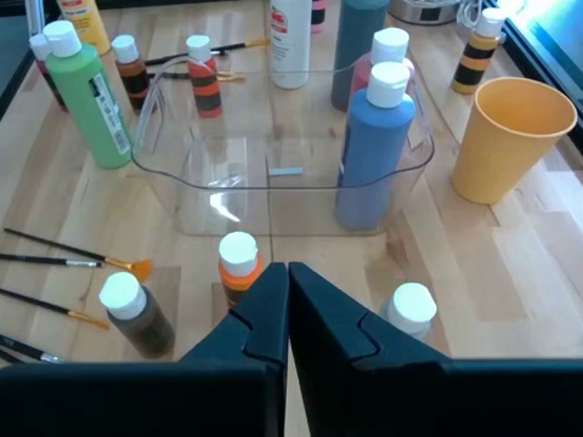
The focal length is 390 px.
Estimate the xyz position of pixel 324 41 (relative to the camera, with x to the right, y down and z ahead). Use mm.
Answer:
(51, -277, 618)

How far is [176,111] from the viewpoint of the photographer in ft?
1.465

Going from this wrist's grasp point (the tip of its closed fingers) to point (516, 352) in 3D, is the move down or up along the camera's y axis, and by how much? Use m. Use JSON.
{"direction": "down", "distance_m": 0.092}

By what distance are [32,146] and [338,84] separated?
0.392 metres

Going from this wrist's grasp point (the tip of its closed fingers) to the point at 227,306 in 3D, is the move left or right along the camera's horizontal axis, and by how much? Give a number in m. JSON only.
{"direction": "left", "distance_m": 0.060}

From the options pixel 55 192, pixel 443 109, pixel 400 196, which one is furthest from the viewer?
pixel 443 109

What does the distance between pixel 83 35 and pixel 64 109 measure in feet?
0.446

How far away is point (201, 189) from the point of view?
0.324 m

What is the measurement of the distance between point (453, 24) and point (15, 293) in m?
0.710

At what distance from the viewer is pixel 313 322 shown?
7.9 cm

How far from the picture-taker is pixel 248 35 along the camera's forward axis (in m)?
0.630

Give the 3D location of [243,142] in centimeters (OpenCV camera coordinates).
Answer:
(-6.0, -9.4, 48.3)

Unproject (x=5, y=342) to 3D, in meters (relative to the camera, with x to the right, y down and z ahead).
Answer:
(-0.253, 0.110, 0.324)

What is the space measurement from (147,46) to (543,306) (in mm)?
625

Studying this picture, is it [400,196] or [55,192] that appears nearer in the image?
[400,196]

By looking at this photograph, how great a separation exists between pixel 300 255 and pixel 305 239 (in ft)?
0.061

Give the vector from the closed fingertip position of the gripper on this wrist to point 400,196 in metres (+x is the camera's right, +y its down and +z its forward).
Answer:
(0.092, -0.037, 0.238)

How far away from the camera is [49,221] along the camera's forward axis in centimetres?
40.7

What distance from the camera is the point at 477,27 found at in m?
0.480

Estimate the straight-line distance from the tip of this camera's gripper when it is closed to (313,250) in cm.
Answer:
28.4

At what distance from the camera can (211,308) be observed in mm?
354

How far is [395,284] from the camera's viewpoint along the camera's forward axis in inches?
14.67

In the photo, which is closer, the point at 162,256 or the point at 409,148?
the point at 409,148

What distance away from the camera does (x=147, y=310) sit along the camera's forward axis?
0.272m

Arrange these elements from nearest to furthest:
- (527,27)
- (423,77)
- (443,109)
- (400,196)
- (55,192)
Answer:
(400,196) → (55,192) → (443,109) → (423,77) → (527,27)

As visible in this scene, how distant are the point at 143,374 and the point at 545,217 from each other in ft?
1.548
